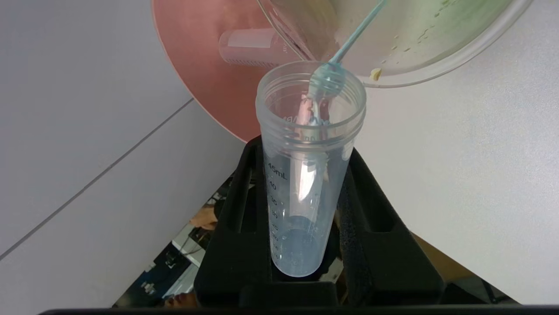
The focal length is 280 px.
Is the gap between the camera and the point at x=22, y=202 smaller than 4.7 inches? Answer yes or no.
no
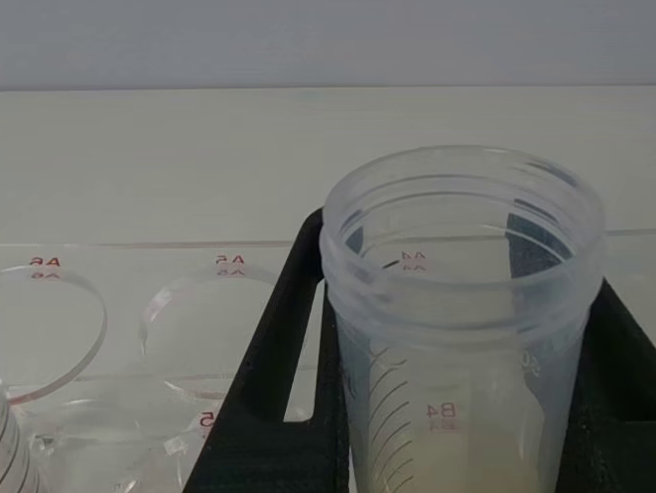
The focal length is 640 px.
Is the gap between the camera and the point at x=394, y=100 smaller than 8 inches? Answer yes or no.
no
